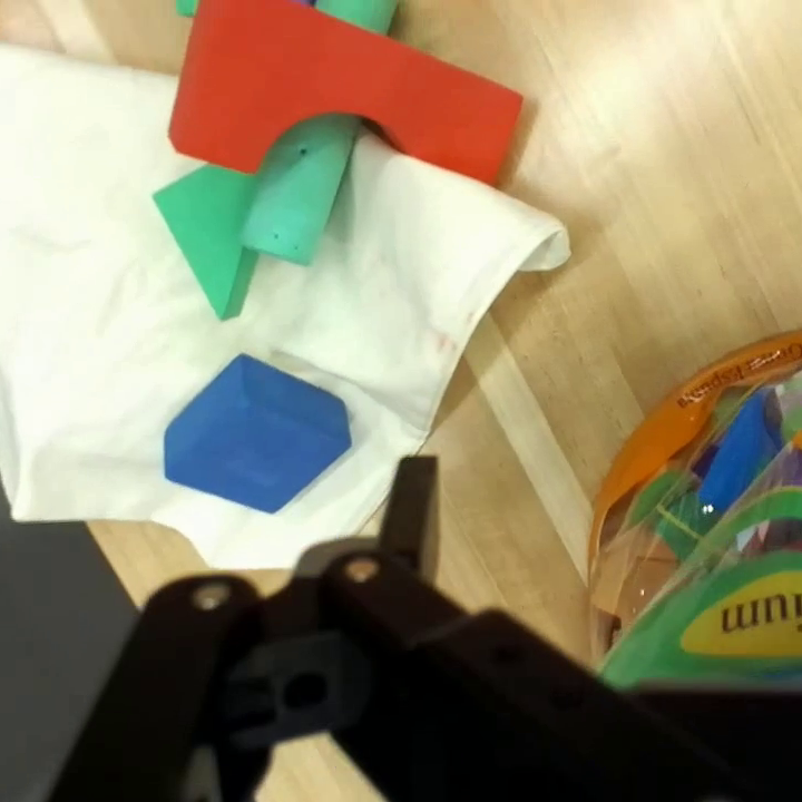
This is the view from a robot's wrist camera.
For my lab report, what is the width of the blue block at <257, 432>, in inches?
3.3 inches
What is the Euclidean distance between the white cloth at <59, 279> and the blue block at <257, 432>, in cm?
14.7 centimetres
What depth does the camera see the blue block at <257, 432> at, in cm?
44.6 centimetres
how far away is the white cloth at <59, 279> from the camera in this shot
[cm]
46.4 centimetres
